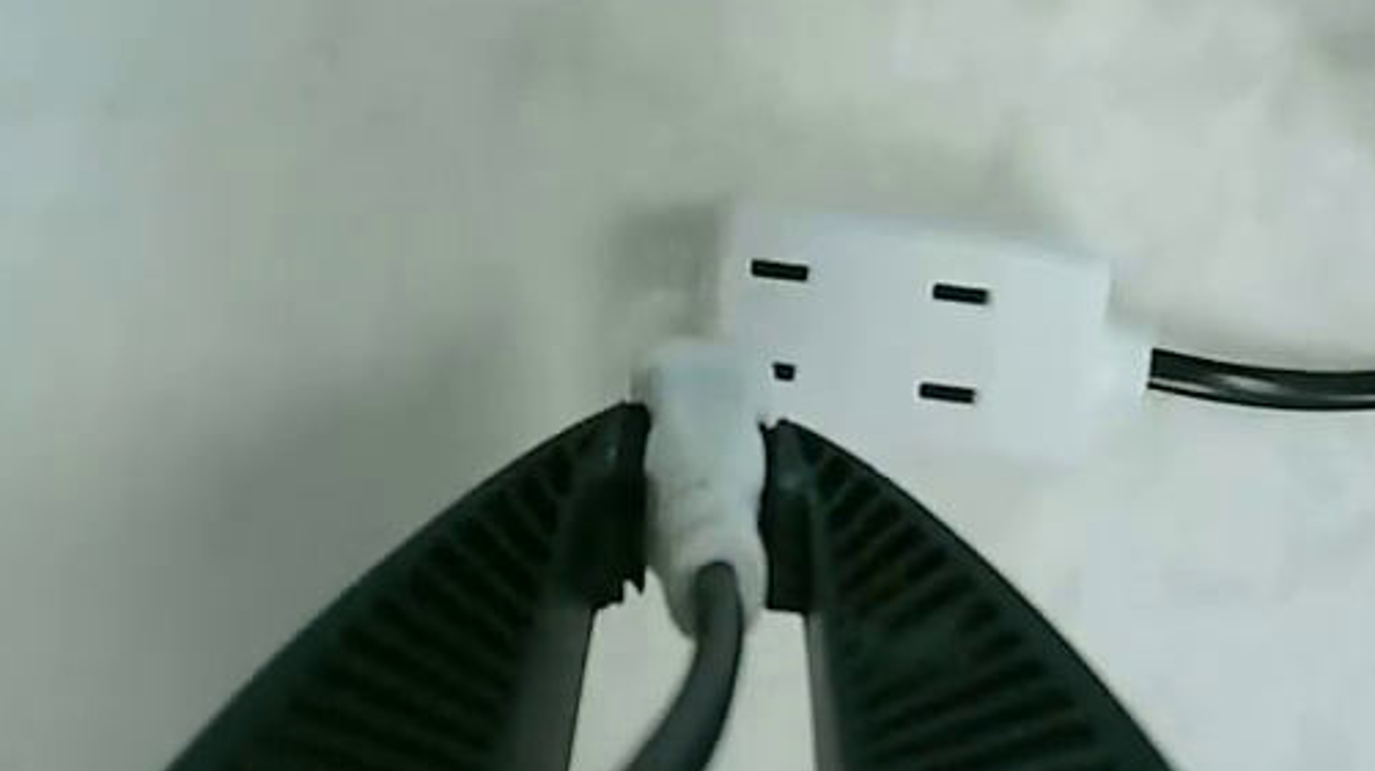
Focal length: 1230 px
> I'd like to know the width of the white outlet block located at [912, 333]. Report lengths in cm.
3.2 centimetres
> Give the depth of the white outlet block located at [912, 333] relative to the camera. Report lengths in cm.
16.0 centimetres
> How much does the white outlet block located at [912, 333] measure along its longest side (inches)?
2.3 inches
